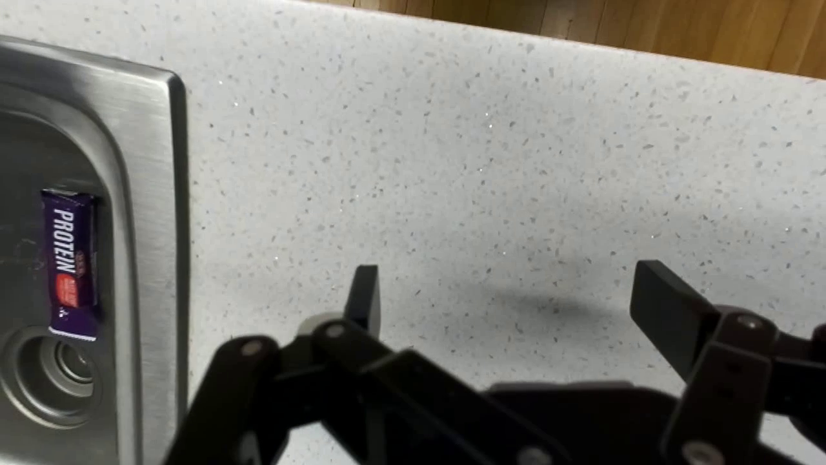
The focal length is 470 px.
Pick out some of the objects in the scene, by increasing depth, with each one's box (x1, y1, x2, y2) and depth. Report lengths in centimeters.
- stainless steel sink: [0, 37, 189, 465], 25.0 cm
- purple protein bar: [41, 189, 97, 339], 27.9 cm

